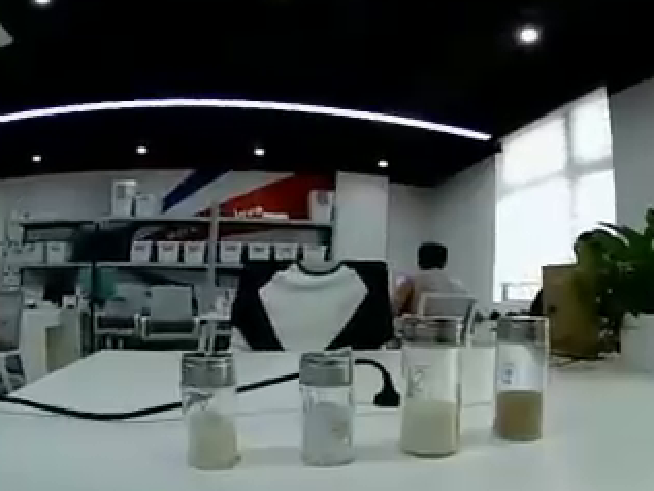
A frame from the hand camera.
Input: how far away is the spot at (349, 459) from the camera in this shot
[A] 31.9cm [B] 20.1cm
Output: [A]
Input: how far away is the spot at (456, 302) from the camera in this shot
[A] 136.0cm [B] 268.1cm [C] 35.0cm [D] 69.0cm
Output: [B]
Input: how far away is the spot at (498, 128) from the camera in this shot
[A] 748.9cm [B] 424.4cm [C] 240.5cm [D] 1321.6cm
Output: [B]
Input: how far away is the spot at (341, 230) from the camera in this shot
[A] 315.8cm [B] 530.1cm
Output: [B]
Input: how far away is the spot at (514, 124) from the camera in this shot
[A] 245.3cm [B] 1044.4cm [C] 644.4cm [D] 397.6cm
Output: [D]
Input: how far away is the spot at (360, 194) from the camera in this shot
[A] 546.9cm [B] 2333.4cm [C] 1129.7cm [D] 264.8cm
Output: [A]
